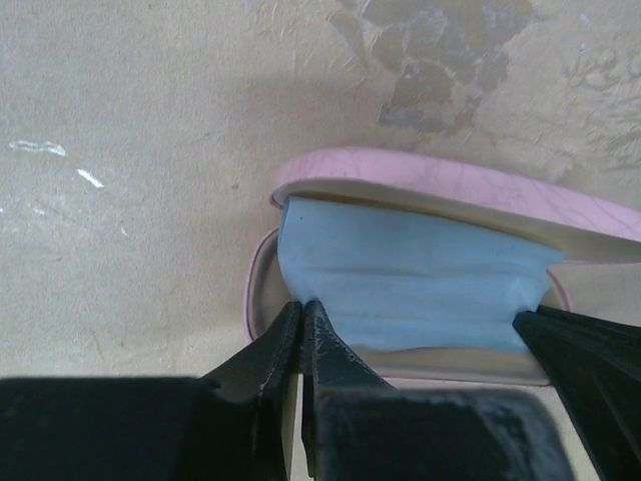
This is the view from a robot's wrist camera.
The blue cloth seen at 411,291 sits 165 mm from the camera.
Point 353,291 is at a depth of 156 mm.
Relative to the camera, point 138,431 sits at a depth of 31 mm.
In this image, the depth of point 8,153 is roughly 137 mm.
